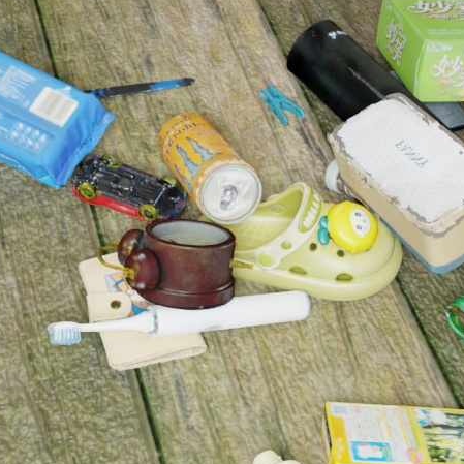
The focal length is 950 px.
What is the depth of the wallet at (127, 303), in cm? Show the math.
Endpoints: (112, 252), (136, 369)
True size ~ 10.1 cm
Apparent size = sqrt((136 - 112)**2 + (369 - 252)**2) = 119 px
Depth = focal length * true size / apparent size = 950 * 10.1 / 119 = 80.6 cm
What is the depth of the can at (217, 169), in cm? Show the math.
Endpoints: (165, 123), (249, 215)
True size ~ 11.3 cm
Apparent size = sqrt((249 - 165)**2 + (215 - 123)**2) = 125 px
Depth = focal length * true size / apparent size = 950 * 11.3 / 125 = 85.9 cm
